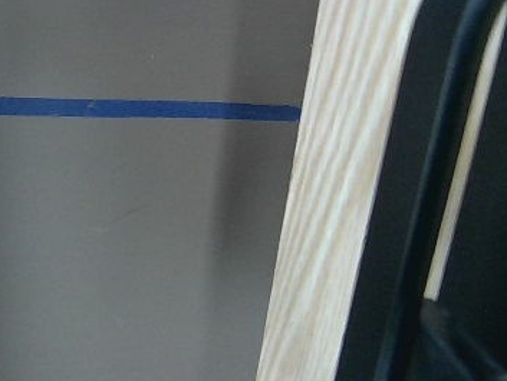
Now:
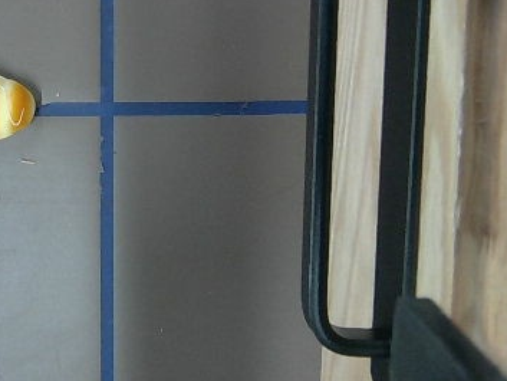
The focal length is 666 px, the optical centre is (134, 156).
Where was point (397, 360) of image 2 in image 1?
on the gripper
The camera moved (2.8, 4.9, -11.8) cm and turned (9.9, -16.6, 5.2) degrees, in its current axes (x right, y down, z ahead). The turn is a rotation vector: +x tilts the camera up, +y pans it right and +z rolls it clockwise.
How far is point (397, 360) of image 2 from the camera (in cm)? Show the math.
Same point in image 1: it moves with the camera, so can't triangulate
Depth: about 13.6 cm
